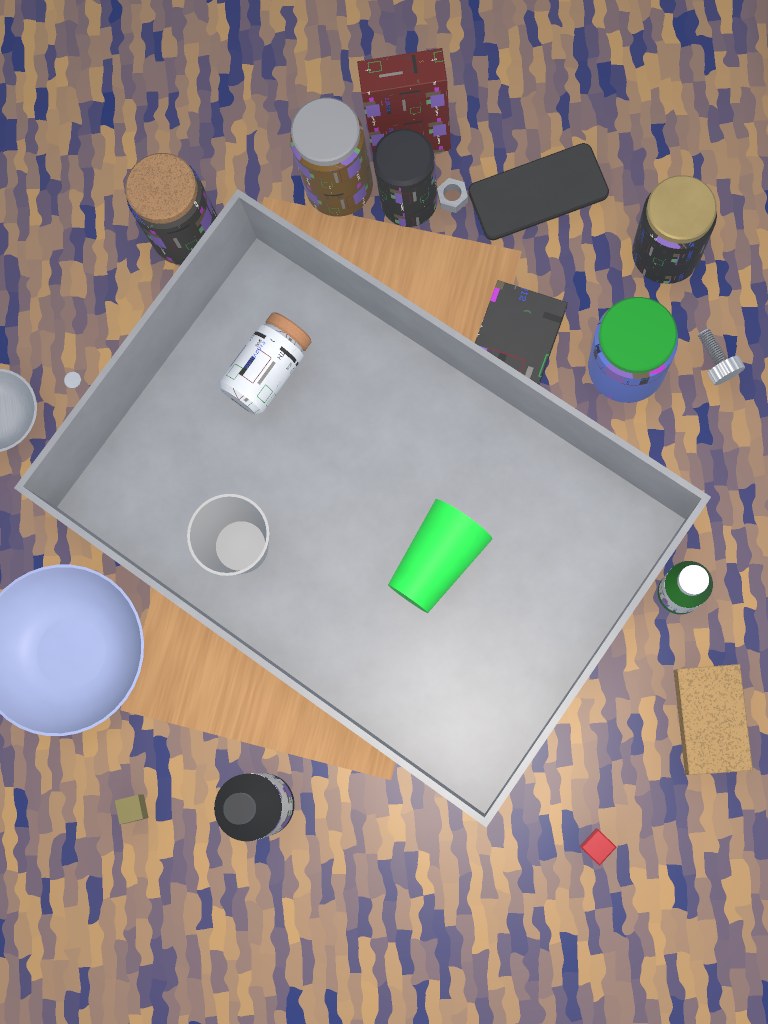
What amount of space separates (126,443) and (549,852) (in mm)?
651

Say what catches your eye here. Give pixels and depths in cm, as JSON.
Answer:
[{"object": "jar", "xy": [332, 156], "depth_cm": 146.2}, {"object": "cube", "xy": [598, 846], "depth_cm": 143.2}]

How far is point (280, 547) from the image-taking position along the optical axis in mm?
1538

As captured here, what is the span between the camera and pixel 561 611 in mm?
1503

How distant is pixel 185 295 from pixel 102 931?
0.694 meters

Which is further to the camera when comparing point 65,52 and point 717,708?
point 65,52

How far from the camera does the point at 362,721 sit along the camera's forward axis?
1.496 m

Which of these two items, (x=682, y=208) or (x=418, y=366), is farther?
(x=418, y=366)

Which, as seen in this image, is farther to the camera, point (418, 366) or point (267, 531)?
point (418, 366)

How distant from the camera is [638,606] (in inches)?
59.08

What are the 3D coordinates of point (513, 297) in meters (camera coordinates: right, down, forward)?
(0.146, -0.241, 1.553)

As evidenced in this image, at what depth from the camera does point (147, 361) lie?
154.2 cm

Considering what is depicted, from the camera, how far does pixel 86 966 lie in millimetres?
1473

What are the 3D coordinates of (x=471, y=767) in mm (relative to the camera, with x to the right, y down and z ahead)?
(94, 273, 1479)

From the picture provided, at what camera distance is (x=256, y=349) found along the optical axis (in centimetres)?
152.1

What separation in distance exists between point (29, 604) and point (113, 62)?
2.169 feet

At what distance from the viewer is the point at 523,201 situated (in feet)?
5.205

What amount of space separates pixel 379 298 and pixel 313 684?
0.426 meters
